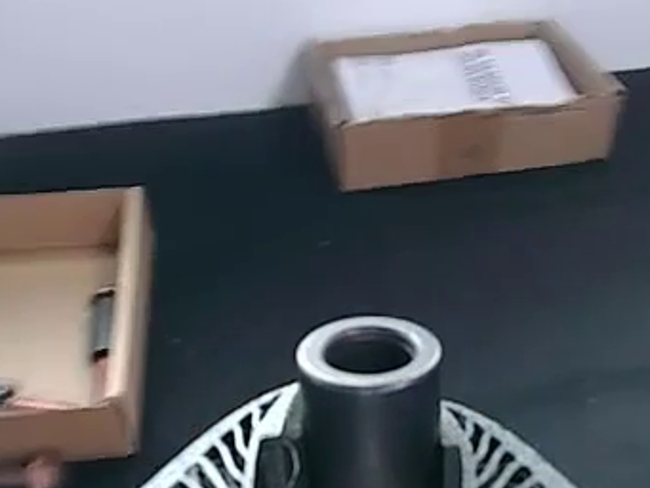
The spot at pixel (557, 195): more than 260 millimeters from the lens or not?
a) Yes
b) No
a)
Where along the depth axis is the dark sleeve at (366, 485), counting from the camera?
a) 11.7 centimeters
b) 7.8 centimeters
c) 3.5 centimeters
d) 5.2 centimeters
a)
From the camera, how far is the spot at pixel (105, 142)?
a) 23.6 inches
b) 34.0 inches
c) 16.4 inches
a)
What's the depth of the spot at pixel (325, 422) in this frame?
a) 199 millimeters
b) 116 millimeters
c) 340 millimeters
b)
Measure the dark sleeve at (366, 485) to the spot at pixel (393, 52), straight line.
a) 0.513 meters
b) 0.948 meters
a)
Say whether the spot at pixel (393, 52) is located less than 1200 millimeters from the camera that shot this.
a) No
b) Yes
b)
